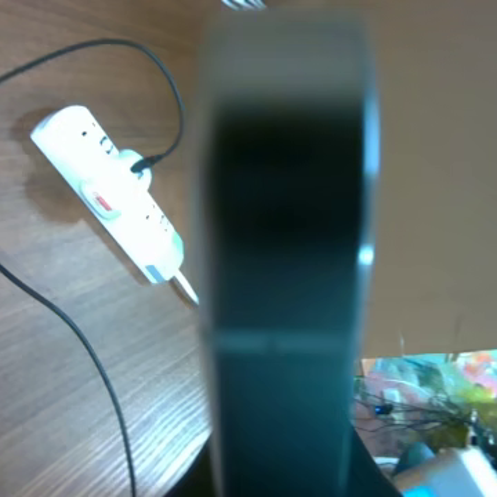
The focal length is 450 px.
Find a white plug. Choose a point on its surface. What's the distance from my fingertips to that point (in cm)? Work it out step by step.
Where the fingertips would meet: at (283, 408), depth ≈ 9.5 cm
White plug: at (71, 138), depth ≈ 42.4 cm
Ahead = object depth − fingertip depth = 42.4 − 9.5 = 32.9 cm
Right of the fingertips ≈ -20.6 cm
Down from the fingertips ≈ -14.0 cm
Total distance = √(ahead² + right² + down²) = √(32.9² + (-20.6)² + (-14.0)²) = 41.3 cm
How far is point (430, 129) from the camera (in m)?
0.836
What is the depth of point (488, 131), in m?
0.797
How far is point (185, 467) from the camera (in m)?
0.523
